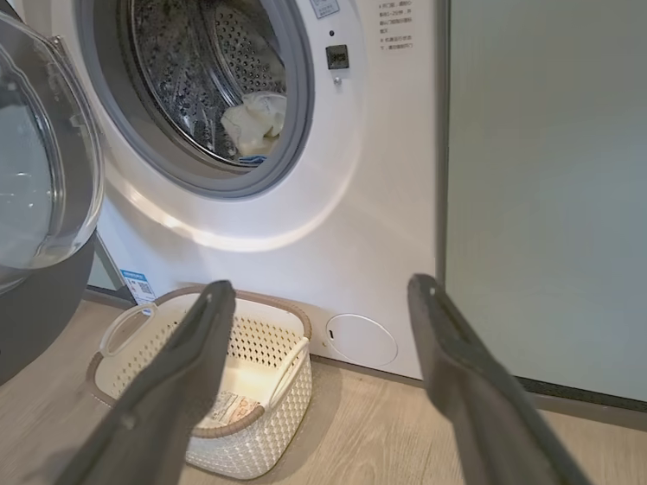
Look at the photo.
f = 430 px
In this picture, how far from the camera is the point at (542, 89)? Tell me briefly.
It's about 335mm away.
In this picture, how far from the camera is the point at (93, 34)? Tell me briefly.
It's about 499mm away.
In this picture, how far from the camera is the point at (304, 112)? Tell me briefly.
It's about 447mm away.
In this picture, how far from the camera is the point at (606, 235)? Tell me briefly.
It's about 383mm away.
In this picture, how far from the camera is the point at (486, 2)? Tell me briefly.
It's about 316mm away.
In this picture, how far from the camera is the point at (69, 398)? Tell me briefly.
It's about 726mm away.
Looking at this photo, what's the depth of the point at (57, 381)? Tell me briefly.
Estimated at 764mm.
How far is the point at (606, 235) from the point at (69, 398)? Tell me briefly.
About 829mm.
